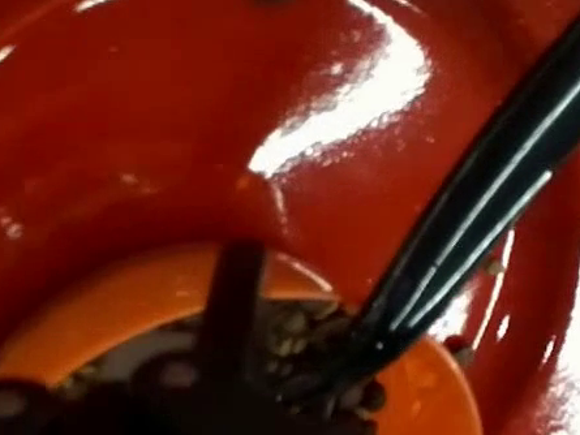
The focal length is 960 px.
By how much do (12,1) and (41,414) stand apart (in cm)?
10.5

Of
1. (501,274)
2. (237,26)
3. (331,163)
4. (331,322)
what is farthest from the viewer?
(501,274)

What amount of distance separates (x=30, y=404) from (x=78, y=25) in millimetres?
108

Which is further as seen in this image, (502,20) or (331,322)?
(502,20)

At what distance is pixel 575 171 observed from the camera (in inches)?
9.46

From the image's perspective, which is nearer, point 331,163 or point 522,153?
point 522,153

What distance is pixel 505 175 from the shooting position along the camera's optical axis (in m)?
0.160

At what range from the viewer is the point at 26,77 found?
199 mm

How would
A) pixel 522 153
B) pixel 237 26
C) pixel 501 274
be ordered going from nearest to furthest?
pixel 522 153, pixel 237 26, pixel 501 274

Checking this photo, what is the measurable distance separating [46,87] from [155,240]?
44 mm

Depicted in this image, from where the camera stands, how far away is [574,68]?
0.505ft

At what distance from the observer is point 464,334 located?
259 mm

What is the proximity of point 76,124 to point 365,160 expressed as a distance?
0.229 ft

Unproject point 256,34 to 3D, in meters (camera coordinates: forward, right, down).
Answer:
(0.213, -0.007, -0.041)

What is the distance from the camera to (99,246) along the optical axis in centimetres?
22.2

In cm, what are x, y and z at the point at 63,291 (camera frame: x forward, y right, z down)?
(21.4, -4.9, 1.6)

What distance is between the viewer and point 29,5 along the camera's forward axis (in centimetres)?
19.0

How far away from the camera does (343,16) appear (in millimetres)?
216

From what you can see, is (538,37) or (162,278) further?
(538,37)

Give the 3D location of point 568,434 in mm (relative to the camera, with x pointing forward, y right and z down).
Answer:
(265, 78, 61)

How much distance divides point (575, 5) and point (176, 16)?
3.59 inches

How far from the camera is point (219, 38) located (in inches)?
8.27

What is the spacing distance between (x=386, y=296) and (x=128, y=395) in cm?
7.0
